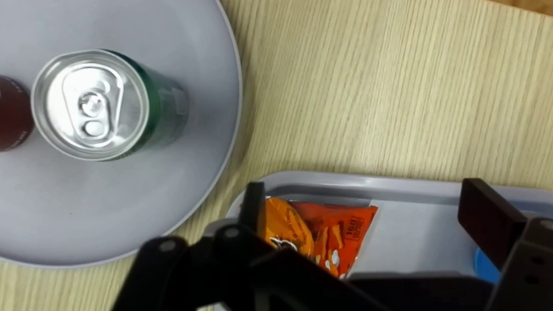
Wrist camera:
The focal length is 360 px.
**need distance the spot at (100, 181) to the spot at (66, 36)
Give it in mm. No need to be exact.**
Approximately 112 mm.

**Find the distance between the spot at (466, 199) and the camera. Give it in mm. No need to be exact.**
About 151 mm.

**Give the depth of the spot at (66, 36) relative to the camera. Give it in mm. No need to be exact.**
Roughly 279 mm.

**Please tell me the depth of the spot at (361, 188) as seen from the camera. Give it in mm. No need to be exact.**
It's roughly 276 mm from the lens.

